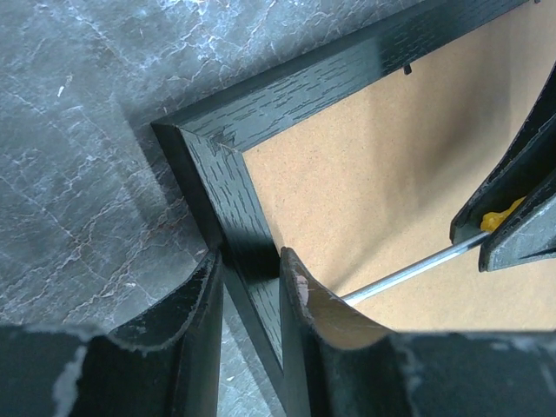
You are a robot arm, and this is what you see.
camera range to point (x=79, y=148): 0.120 metres
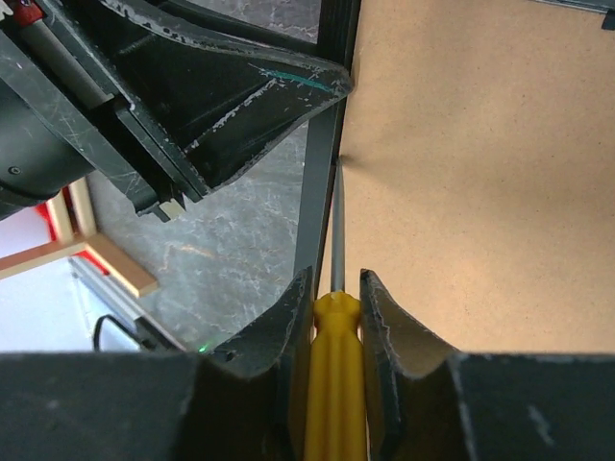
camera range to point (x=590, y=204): 0.141 metres
